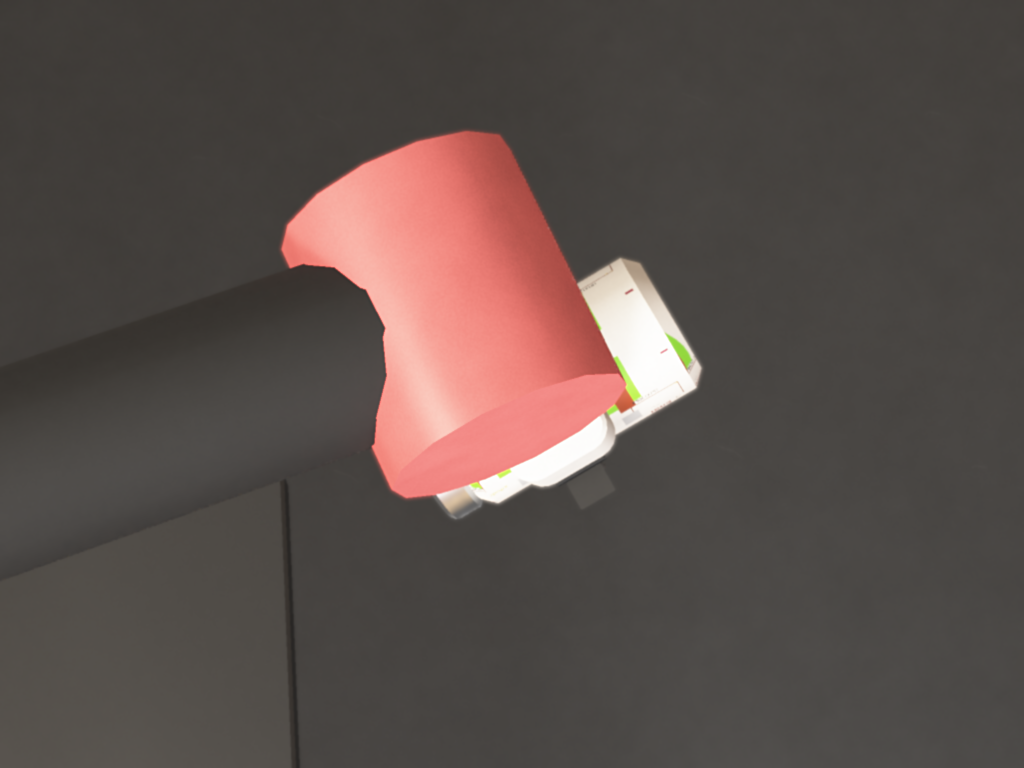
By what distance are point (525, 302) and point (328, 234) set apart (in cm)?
6.7

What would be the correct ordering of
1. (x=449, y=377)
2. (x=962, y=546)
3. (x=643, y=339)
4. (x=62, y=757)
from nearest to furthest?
(x=449, y=377) < (x=643, y=339) < (x=62, y=757) < (x=962, y=546)

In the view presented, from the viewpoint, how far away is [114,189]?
201.5cm

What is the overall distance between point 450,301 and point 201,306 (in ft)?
0.26

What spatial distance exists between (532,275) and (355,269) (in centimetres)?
5.5

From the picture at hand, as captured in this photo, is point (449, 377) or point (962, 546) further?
point (962, 546)

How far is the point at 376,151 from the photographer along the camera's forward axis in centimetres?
202.7

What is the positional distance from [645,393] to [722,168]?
43.47 inches

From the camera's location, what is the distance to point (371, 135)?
2.03m

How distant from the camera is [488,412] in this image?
69.7 cm

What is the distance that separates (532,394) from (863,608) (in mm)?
1257

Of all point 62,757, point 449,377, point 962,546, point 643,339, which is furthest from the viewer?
point 962,546

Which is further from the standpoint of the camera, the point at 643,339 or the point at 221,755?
the point at 221,755

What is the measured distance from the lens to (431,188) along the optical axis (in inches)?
28.22

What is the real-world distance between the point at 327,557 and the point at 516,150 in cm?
40.1

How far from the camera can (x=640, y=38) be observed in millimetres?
2060

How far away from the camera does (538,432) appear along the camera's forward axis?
29.39 inches

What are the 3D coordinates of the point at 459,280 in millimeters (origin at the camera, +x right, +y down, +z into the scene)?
(-16, -32, 708)

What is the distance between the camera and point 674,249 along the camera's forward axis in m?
2.00

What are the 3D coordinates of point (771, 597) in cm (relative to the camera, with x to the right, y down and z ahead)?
(21.7, 17.8, 191.2)

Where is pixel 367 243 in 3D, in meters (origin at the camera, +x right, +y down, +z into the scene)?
(-0.045, -0.044, 0.716)

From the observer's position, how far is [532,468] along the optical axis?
0.87 metres
